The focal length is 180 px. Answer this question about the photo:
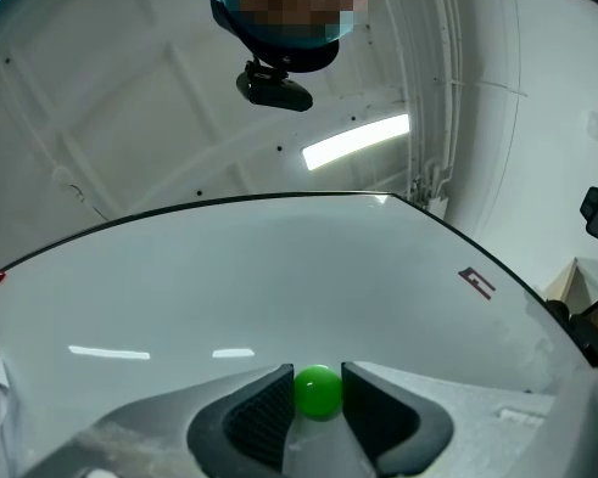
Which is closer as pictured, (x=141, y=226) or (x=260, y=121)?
(x=141, y=226)

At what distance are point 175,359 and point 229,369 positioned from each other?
0.040 metres

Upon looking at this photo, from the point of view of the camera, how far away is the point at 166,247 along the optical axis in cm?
20.3

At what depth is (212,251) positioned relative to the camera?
20.1 cm

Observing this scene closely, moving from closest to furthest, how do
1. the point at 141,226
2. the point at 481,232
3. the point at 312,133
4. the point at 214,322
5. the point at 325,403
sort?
the point at 325,403 < the point at 214,322 < the point at 141,226 < the point at 312,133 < the point at 481,232

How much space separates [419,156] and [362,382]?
309.0cm

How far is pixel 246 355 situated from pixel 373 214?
304mm

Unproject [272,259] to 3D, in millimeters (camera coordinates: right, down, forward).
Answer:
(-29, 22, 194)

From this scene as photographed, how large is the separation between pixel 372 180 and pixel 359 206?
2.526 m

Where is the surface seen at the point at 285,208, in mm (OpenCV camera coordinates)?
(-22, -51, 309)

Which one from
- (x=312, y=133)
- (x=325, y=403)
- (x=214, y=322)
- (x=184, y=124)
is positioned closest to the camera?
(x=325, y=403)

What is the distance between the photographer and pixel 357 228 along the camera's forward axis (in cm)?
27.2

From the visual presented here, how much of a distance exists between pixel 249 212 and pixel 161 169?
207.3 cm

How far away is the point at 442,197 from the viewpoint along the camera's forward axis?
2.537 meters

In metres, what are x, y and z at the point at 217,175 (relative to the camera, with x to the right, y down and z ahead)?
(-0.895, -0.714, 1.951)

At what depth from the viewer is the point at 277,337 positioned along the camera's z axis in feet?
0.390

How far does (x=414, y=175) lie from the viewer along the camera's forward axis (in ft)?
7.771

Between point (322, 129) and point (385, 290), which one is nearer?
point (385, 290)

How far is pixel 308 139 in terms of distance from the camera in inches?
82.01

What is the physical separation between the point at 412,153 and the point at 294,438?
2912 mm

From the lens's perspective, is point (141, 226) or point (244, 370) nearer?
point (244, 370)

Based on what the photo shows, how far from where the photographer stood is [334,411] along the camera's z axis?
8.1cm

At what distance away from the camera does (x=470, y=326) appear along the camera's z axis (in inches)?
4.95
